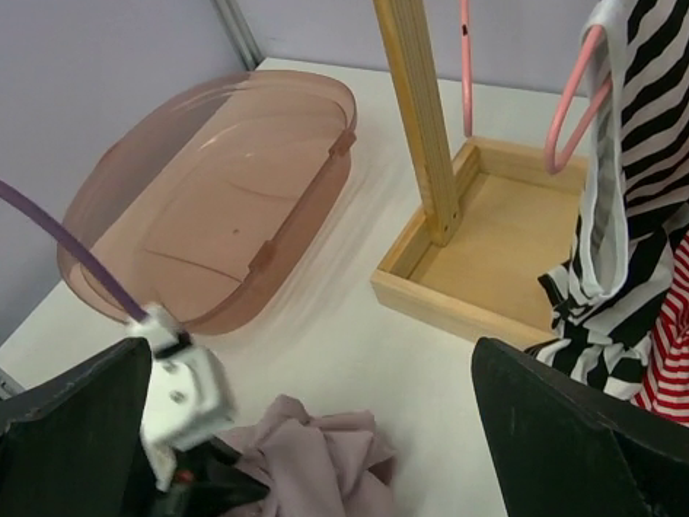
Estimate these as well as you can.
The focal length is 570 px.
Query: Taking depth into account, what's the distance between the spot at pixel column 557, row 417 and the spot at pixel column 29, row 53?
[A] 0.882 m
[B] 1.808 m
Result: A
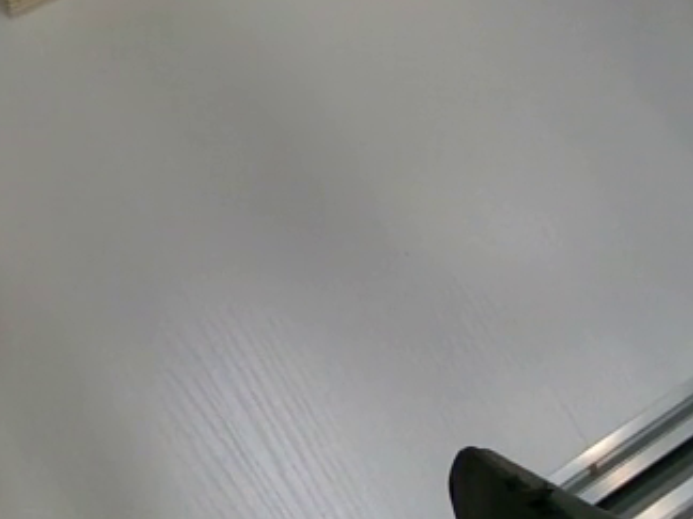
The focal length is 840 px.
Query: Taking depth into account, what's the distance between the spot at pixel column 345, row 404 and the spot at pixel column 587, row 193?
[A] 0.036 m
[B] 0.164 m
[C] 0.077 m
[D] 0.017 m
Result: B
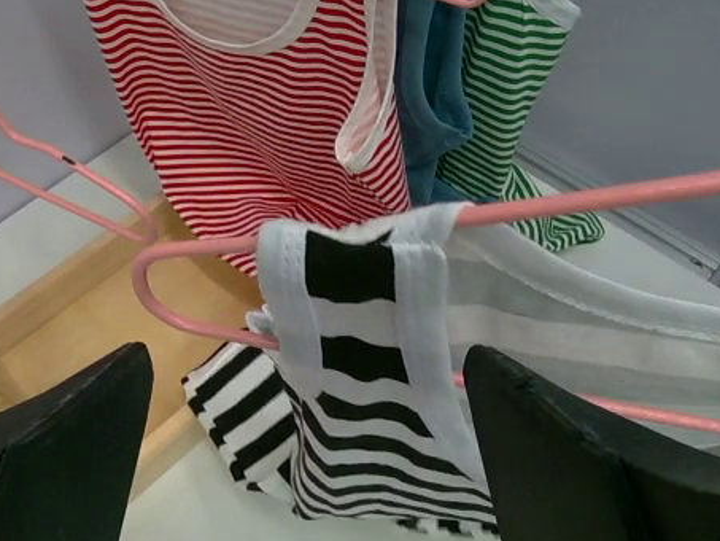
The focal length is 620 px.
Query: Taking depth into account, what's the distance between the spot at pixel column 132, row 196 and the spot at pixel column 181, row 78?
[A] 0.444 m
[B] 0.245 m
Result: B
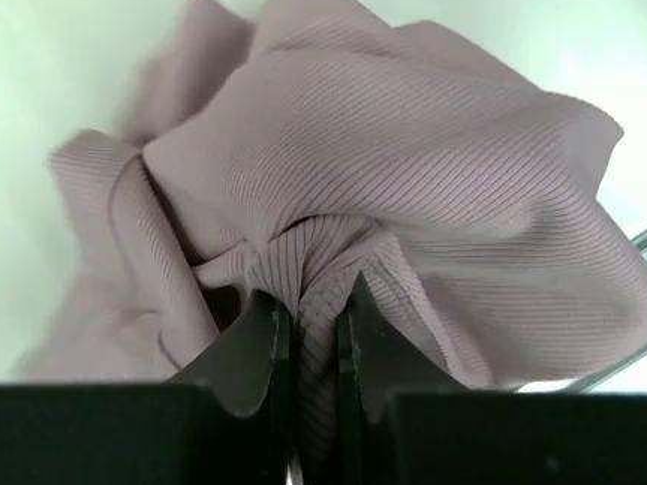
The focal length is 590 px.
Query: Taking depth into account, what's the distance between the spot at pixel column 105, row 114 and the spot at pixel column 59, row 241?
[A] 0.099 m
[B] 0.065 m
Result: B
